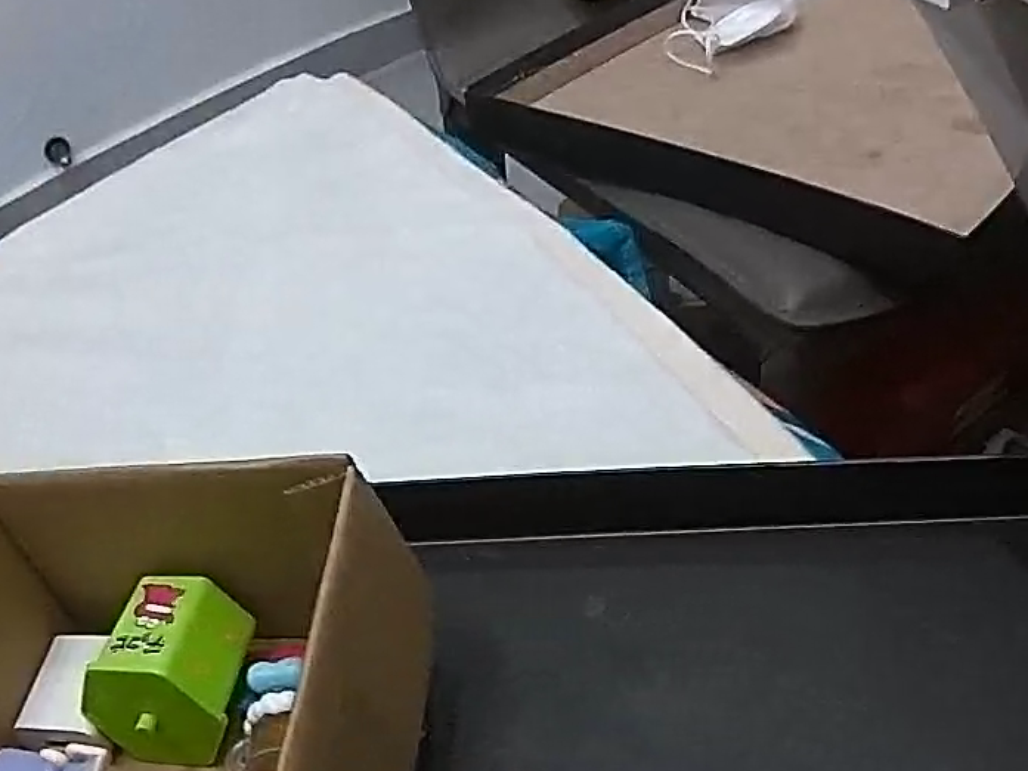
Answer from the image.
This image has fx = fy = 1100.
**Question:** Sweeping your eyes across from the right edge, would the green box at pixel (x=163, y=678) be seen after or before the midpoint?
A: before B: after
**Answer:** B

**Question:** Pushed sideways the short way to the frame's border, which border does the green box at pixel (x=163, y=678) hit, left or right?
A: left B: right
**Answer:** A

